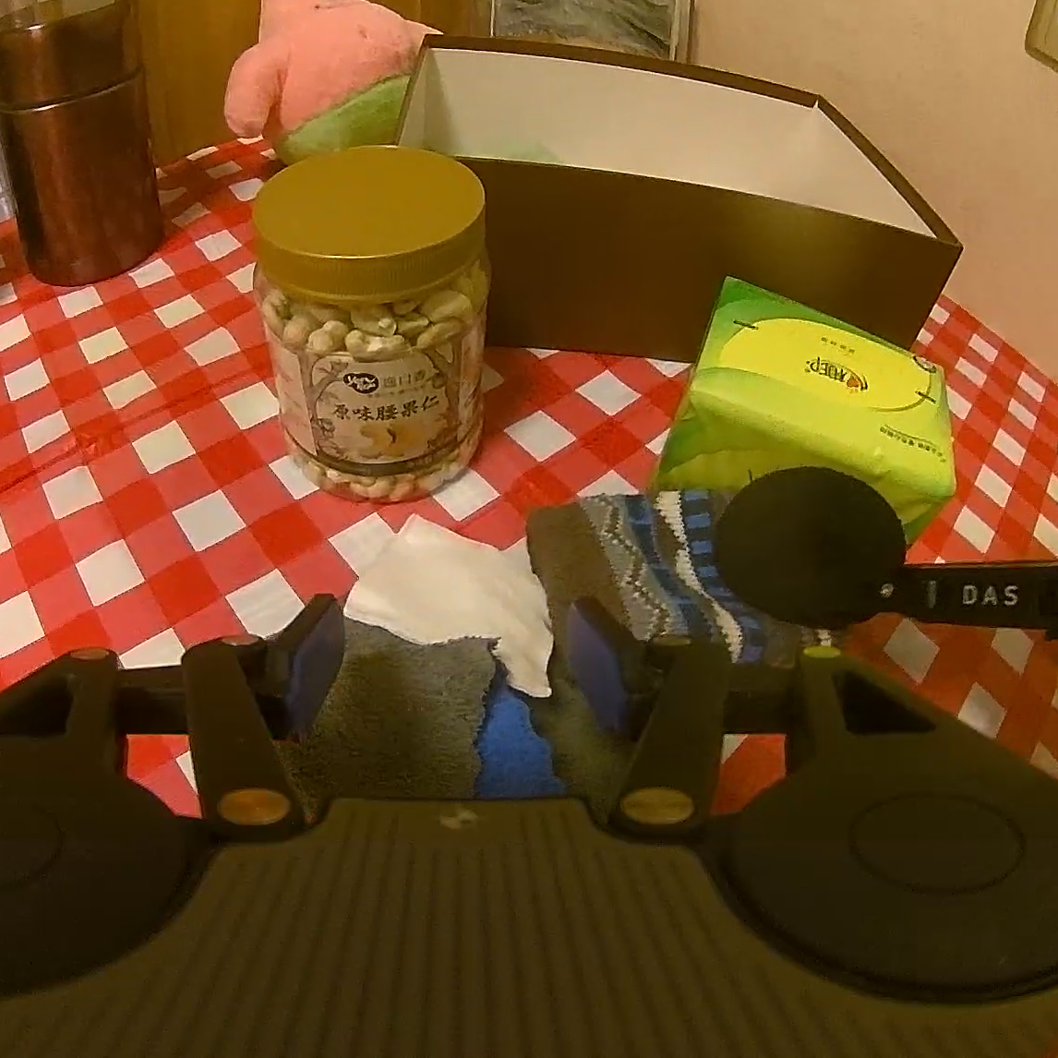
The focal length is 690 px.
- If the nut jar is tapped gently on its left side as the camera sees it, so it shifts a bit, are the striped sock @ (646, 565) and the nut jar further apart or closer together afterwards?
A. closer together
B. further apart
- A. closer together
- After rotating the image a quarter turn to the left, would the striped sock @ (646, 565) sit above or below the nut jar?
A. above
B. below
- A. above
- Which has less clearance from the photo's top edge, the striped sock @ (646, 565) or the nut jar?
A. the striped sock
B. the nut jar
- B. the nut jar
